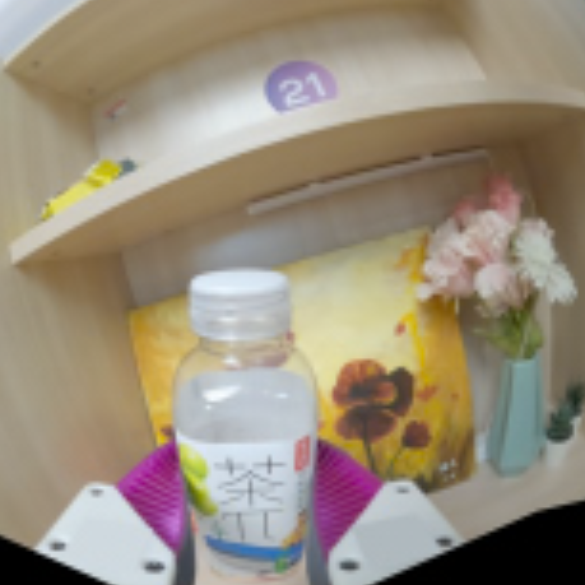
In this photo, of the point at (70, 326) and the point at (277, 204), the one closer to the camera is the point at (70, 326).
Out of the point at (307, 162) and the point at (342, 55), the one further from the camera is the point at (342, 55).
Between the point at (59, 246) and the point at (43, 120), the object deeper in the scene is the point at (43, 120).
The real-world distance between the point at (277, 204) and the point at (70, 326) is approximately thirty-four centimetres.
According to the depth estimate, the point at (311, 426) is eleven centimetres from the camera.
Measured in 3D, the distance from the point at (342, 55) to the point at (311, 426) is fifty-seven centimetres.
